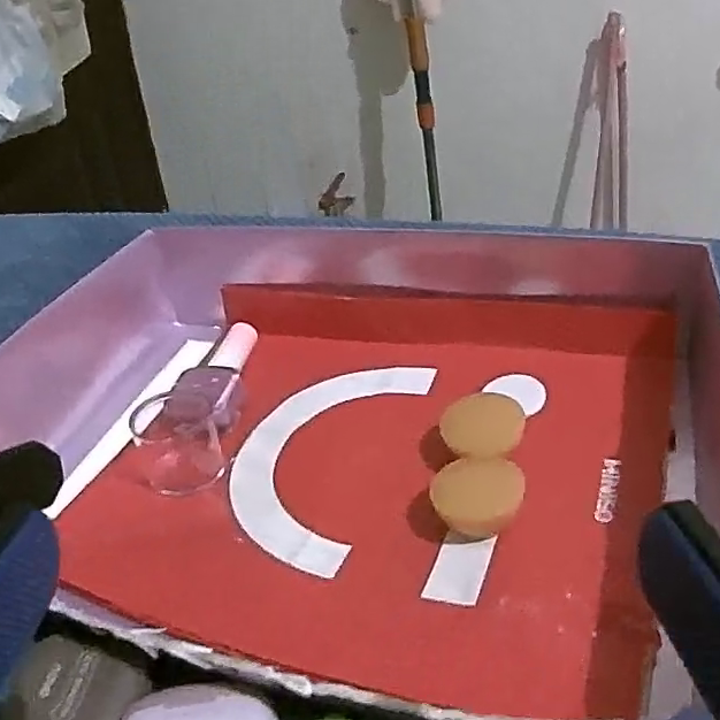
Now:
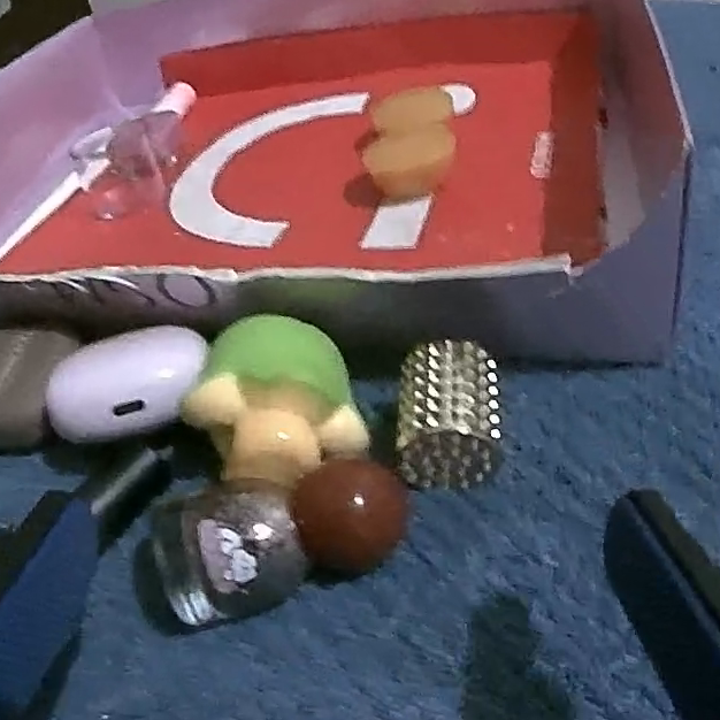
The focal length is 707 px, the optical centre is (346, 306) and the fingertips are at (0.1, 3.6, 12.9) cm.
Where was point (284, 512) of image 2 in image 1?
out of view
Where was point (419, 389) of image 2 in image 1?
out of view
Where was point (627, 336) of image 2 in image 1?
out of view
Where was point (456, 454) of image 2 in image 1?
out of view
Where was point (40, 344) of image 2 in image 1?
[107, 671]
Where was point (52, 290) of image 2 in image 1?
[122, 641]
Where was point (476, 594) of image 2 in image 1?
out of view
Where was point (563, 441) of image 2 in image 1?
out of view
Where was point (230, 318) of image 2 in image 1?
[298, 703]
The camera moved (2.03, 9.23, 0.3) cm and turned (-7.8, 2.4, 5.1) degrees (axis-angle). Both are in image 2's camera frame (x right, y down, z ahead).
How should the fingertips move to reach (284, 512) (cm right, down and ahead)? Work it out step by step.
Same point in image 1: out of view, so can't triangulate
Depth by eye ≈ 14.9 cm
Right of the camera ≈ -1.3 cm
Down from the camera ≈ 4.5 cm
From the fingertips = (right, down, depth) - fingertips = (-1.3, 4.5, 14.9) - (0.1, 3.6, 12.9) = (-1.4, 0.9, 2.0) cm
Would closing now pinch that exact spot? no
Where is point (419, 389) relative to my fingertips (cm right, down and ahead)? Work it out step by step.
Same point in image 1: out of view, so can't triangulate
Depth by eye ≈ 16.9 cm
Right of the camera = (x - centre x) * depth / focal length = (419 - 346) * 16.9 / 707 = 1.7 cm
Down from the camera = (y - centre y) * depth / focal length = (389 - 306) * 16.9 / 707 = 2.0 cm
From the fingertips = (right, down, depth) - fingertips = (1.7, 2.0, 16.9) - (0.1, 3.6, 12.9) = (1.6, -1.6, 4.0) cm
Would closing now pinch that exact spot? no
